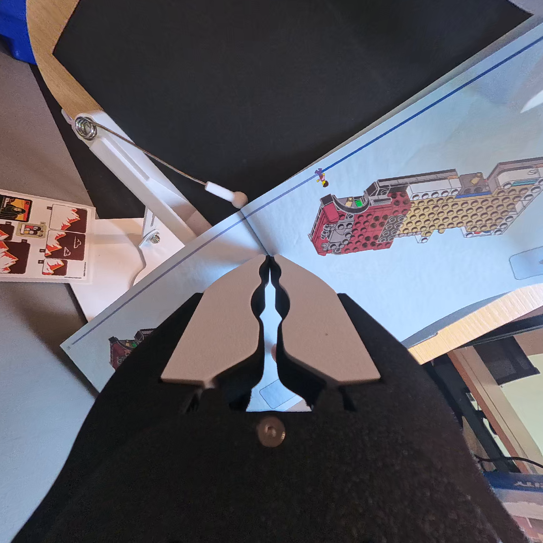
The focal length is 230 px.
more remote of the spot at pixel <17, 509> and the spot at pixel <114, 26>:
the spot at pixel <17, 509>
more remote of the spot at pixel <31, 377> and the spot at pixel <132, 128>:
the spot at pixel <31, 377>
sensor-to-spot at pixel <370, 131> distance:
12.0 centimetres
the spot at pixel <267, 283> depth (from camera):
12.8 centimetres
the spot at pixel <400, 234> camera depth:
13.6 centimetres
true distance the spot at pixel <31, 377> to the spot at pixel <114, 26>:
24.2 centimetres
